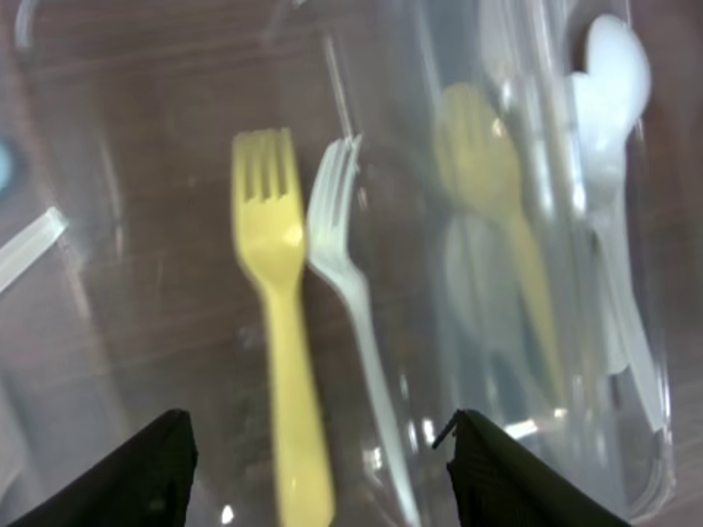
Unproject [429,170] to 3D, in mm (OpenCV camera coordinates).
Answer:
(33, -39, 203)

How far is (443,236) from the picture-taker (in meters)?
0.207

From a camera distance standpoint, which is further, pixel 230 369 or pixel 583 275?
pixel 583 275

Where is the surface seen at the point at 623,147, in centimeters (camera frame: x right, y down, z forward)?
(12.6, -5.4, 22.6)

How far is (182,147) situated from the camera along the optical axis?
0.578ft

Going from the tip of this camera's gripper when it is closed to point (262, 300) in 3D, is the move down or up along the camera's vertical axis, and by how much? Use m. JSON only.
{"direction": "up", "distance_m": 0.019}

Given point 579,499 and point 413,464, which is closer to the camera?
point 579,499

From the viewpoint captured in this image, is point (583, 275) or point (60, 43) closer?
point (60, 43)

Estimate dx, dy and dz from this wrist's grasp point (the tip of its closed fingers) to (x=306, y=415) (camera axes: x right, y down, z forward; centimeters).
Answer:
(-1.2, 2.8, 9.8)

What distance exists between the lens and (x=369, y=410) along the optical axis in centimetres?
20.6

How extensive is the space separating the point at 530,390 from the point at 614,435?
56 mm

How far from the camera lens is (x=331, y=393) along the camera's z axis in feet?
0.659

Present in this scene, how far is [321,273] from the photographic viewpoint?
7.68 inches

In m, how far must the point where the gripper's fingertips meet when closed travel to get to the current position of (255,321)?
0.101

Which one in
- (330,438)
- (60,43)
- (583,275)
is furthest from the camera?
(583,275)

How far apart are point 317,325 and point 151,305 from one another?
6.6 cm

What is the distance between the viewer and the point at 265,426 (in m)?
0.195

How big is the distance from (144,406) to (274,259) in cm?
7.7

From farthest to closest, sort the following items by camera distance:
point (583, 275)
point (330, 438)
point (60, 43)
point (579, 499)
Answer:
1. point (583, 275)
2. point (330, 438)
3. point (60, 43)
4. point (579, 499)

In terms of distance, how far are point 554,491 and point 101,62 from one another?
186 mm

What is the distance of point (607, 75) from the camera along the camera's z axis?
0.718ft

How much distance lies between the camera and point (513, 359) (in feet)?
0.730

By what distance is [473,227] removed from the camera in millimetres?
211

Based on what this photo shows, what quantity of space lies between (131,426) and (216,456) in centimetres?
3.6

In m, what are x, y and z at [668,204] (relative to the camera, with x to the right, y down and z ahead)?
(0.153, -0.029, 0.237)

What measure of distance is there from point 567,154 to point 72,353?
0.730ft

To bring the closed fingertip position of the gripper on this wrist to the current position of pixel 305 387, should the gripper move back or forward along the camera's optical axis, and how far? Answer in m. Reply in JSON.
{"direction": "forward", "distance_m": 0.098}
